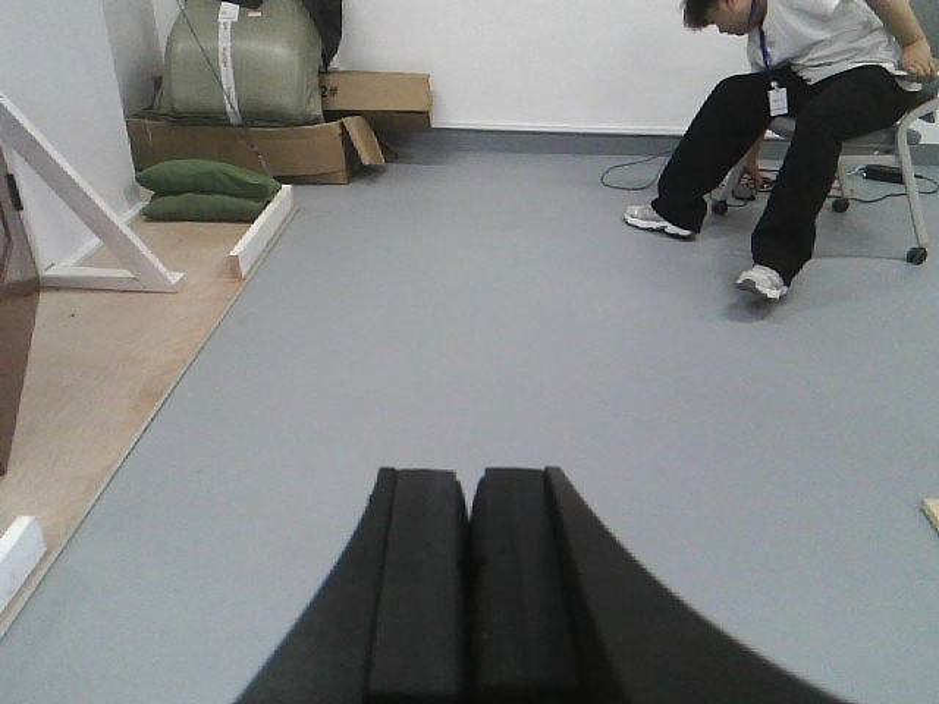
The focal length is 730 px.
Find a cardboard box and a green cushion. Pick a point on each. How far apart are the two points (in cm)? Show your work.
Cardboard box: pixel (392, 101), depth ≈ 317.2 cm
Green cushion: pixel (170, 176), depth ≈ 259.8 cm
Offset across the image ≈ 85.3 cm
Depth offset = 317.2 − 259.8 = 57.4 cm
Total distance = √(offset across the image² + depth offset²) = √(85.3² + 57.4²) = 102.8 cm
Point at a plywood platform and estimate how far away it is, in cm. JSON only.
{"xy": [109, 355], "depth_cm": 185.0}
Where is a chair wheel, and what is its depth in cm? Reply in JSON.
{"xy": [917, 255], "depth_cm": 251.0}
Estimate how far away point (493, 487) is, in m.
0.13
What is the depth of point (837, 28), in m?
2.27
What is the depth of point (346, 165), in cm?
310.8
